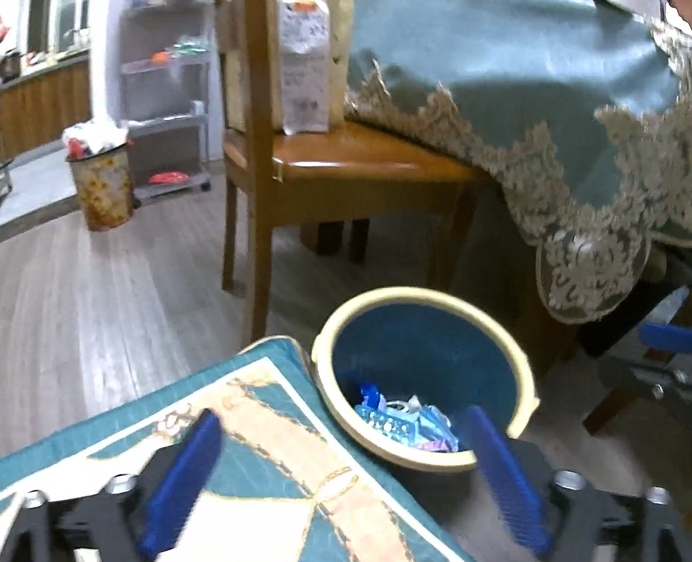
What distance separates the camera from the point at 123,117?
994 mm

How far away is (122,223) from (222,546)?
3.932ft

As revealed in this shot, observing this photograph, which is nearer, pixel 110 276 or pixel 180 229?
pixel 110 276

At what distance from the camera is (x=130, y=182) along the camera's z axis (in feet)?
3.492

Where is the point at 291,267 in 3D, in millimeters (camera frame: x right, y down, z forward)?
(-150, -37, 953)

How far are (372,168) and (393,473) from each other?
36.2 cm

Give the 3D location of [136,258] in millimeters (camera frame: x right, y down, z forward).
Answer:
(-626, -81, 916)

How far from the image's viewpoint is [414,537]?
23.9 centimetres

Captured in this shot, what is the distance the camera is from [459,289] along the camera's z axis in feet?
3.211

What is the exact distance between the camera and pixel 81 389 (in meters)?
0.539

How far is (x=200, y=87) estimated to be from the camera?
1.172 metres

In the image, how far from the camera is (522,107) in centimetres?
38.0

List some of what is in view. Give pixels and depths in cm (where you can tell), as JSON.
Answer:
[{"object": "patterned teal cushion", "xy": [278, 533], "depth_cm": 23.5}, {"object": "full metal bin", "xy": [102, 187], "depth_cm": 94.2}, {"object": "wooden chair", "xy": [346, 170], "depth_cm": 43.1}, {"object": "paper bag", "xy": [303, 62], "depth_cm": 46.4}, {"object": "teal lace-edged cloth", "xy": [544, 102]}]

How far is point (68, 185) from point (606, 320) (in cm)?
228.7

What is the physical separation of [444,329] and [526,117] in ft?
1.063

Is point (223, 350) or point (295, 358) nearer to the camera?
point (295, 358)

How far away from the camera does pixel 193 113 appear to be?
3.782 ft

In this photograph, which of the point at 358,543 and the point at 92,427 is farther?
the point at 92,427
